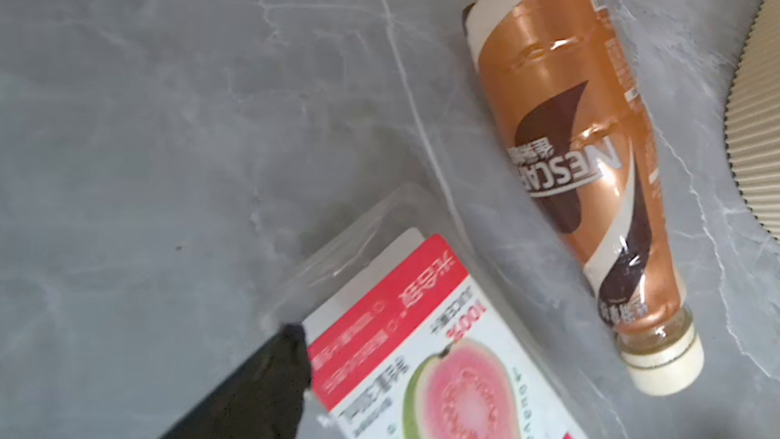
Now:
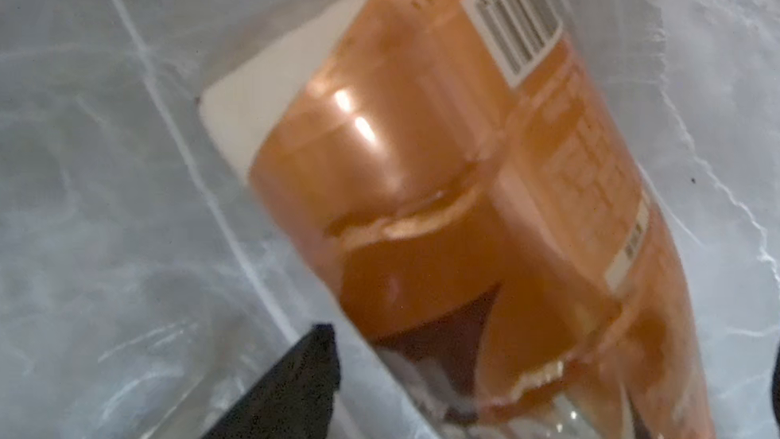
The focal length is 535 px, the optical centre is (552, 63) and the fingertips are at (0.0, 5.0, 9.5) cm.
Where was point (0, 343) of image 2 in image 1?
[299, 142]
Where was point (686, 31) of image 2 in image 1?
[650, 59]
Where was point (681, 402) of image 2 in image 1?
[653, 175]
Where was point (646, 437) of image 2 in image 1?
[638, 179]
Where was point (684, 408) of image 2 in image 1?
[654, 180]
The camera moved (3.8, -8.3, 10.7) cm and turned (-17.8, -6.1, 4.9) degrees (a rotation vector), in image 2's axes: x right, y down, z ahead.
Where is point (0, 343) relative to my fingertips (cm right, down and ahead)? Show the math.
In image 1: (299, 142)
Lens distortion: small
Without the rotation = (299, 142) rotated by (17.8, 6.1, -4.9) degrees = (367, -7)
Disparity in x = 367 − 0 = 367 px
Pixels from centre = 367 − 552 = -185 px
Depth = (focal length × move right − pixels from centre × move ahead) ÷ disparity = (535 × 3.8 − (-185) × 10.7) ÷ 367 = (2033 − (-1979.5)) ÷ 367 = 4012.5 ÷ 367 = 10.9 cm
Right of the camera ≈ -11.3 cm
Down from the camera ≈ 5.4 cm
From the fingertips = (right, down, depth) − fingertips = (-11.3, 5.4, 10.9) − (0.0, 5.0, 9.5) = (-11.3, 0.4, 1.4) cm
Between the fingers? no
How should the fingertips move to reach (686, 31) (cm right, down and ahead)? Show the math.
In image 1: (650, 59)
Lens distortion: small
Without the rotation = (650, 59) rotated by (17.8, 6.1, -4.9) degrees = (710, -128)
Disparity in y = -128 − 31 = -159 px
Pixels from centre = -128 − 63 = -191 px
Depth = (focal length × move down − pixels from centre × move ahead) ÷ disparity = (535 × (-8.3) − (-191) × 10.7) ÷ (-159) = (-4440.5 − (-2043.7)) ÷ (-159) = -2396.8 ÷ (-159) = 15.1 cm
Right of the camera = (x − centre x) × depth ÷ focal length = (686 − 552) × 15.1 ÷ 535 = 3.8 cm
Down from the camera = (y − centre y) × depth ÷ focal length = (31 − 63) × 15.1 ÷ 535 = -0.9 cm
From the fingertips = (right, down, depth) − fingertips = (3.8, -0.9, 15.1) − (0.0, 5.0, 9.5) = (3.8, -5.9, 5.6) cm
Between the fingers? no
